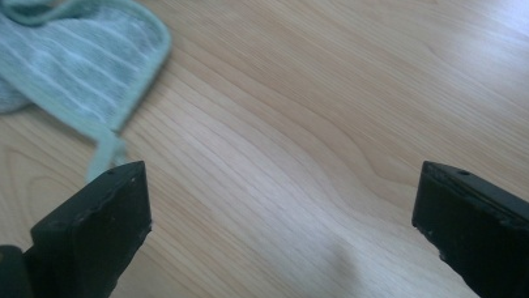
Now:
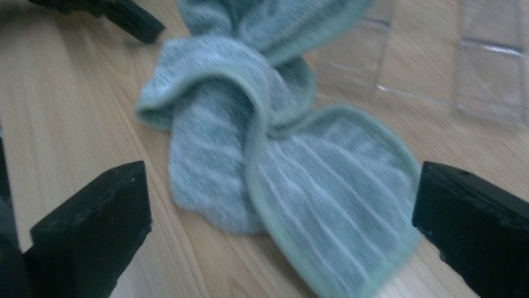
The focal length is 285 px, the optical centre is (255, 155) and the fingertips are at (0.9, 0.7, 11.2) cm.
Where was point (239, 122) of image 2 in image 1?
out of view
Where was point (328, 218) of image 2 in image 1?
[81, 73]
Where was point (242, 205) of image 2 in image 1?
out of view
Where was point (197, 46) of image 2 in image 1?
out of view
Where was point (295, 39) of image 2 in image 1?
out of view
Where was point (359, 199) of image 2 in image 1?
[107, 53]
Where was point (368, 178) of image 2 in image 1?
[113, 35]
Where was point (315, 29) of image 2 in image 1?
out of view
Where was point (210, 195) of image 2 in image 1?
out of view
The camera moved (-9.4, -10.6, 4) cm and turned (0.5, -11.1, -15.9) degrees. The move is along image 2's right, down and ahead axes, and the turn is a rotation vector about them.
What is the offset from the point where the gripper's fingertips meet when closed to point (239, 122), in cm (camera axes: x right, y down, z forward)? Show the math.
Match in image 1: out of view, so can't triangulate
Depth ~ 14.7 cm
Right of the camera = (x - centre x) * depth / focal length = (239 - 255) * 14.7 / 285 = -0.8 cm
Down from the camera = (y - centre y) * depth / focal length = (122 - 155) * 14.7 / 285 = -1.7 cm
From the fingertips = (right, down, depth) - fingertips = (-0.8, -1.7, 14.7) - (0.9, 0.7, 11.2) = (-1.7, -2.4, 3.5) cm
Between the fingers? no
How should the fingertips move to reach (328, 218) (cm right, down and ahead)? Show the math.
Match in image 1: (81, 73)
Lens distortion: small
Corrected for the turn = (81, 73) rotated by (-0.5, 11.1, 15.9) degrees = (175, 49)
Shift in y = 49 - 218 = -169 px
Pixels from centre = 49 - 155 = -106 px
Depth = (focal length * move down - pixels from centre * move ahead) / shift = (285 * (-10.6) - (-106) * 4) / (-169) = (-3021 - (-424)) / (-169) = -2597 / (-169) = 15.4 cm
Right of the camera = (x - centre x) * depth / focal length = (328 - 255) * 15.4 / 285 = 3.9 cm
Down from the camera = (y - centre y) * depth / focal length = (218 - 155) * 15.4 / 285 = 3.4 cm
From the fingertips = (right, down, depth) - fingertips = (3.9, 3.4, 15.4) - (0.9, 0.7, 11.2) = (3.0, 2.7, 4.2) cm
Between the fingers? no
